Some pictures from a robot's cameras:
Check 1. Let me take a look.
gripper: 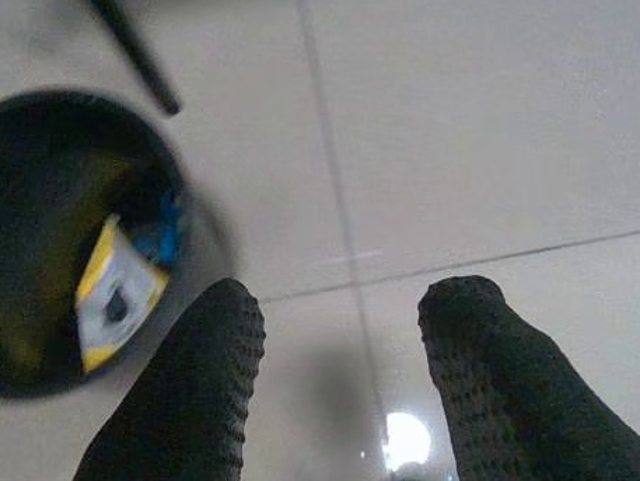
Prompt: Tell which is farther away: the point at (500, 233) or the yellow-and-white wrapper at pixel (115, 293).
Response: point at (500, 233)

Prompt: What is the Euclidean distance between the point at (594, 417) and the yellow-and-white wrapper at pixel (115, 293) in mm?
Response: 525

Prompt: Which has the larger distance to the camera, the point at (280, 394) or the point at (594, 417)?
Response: point at (280, 394)

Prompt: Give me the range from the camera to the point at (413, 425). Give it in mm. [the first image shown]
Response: 580

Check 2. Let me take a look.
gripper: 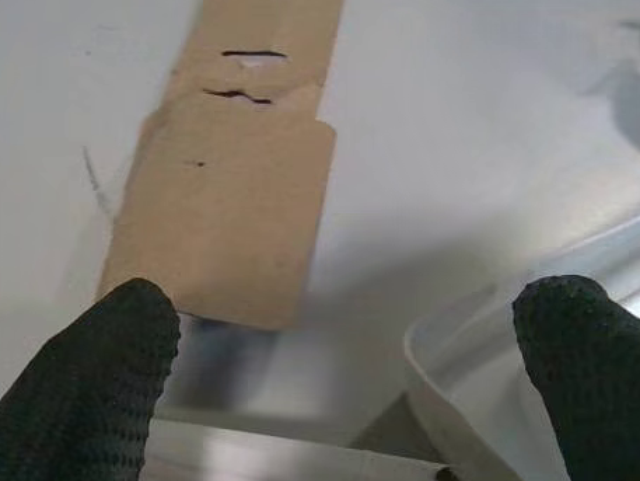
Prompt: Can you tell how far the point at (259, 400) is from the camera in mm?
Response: 137

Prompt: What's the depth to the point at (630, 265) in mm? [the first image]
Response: 608

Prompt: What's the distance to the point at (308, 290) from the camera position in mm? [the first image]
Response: 626

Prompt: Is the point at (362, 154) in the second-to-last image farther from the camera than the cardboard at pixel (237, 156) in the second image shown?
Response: Yes

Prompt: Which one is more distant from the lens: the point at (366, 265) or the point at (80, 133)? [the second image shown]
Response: point at (80, 133)

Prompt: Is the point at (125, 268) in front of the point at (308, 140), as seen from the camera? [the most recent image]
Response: Yes

